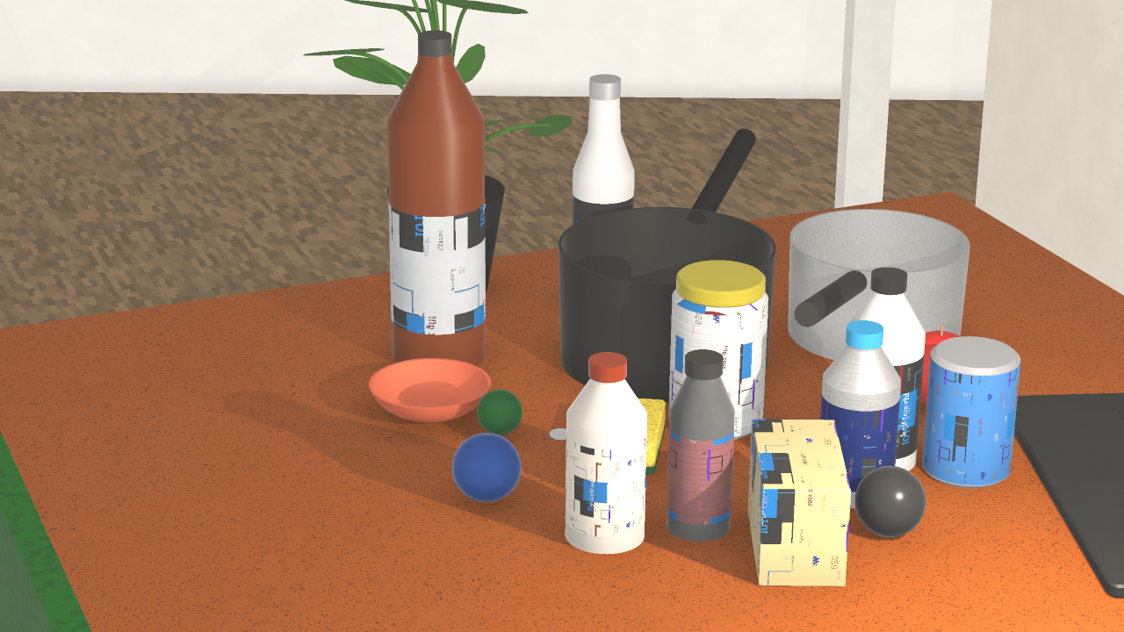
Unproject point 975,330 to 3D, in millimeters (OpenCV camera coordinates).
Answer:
(400, 14, 2275)

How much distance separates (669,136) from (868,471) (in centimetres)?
293.8

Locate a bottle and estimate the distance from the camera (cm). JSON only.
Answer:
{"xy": [606, 461], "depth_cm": 182.3}

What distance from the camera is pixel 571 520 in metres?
1.861

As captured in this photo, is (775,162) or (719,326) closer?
(719,326)

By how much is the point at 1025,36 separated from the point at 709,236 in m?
1.746

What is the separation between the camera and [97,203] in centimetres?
442.2

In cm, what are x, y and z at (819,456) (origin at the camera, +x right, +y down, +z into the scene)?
(20.0, 11.0, 182.9)

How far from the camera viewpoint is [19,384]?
7.030 ft

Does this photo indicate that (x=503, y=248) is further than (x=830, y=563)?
Yes

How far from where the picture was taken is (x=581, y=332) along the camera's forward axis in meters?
2.131

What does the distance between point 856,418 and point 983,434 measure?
11.9cm

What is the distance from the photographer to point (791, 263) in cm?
223.0

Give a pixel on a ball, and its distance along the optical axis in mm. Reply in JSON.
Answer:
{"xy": [500, 412], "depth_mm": 2029}

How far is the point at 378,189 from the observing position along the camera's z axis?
4.506 metres

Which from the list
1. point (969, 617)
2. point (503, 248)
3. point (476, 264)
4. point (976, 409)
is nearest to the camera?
point (969, 617)

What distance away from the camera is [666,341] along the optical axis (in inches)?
82.36

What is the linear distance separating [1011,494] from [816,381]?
0.868 feet

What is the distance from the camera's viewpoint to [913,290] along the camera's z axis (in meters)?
2.166
